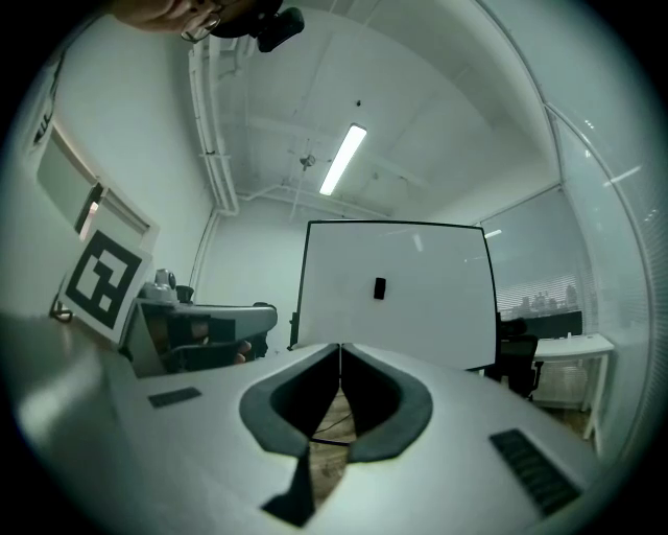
If I'm looking through this camera, how far away is the spot at <344, 193>, in meters? Digits only.
3.23
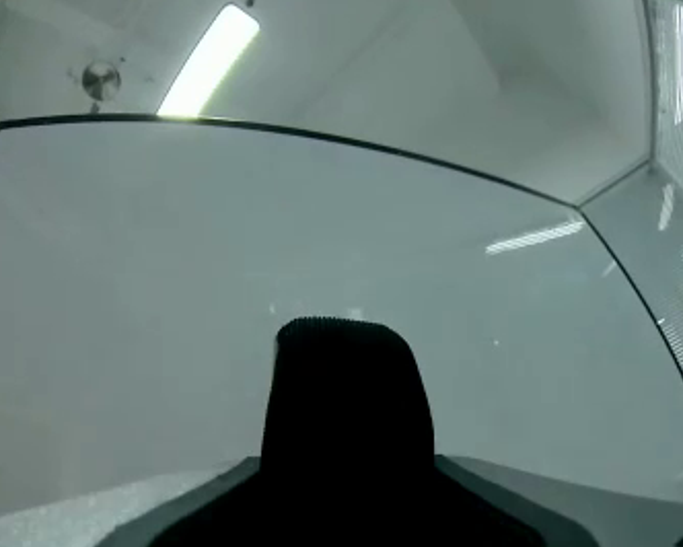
If I'm looking through this camera, how far away is the spot at <387, 89>, in meters? Digits only.
2.29
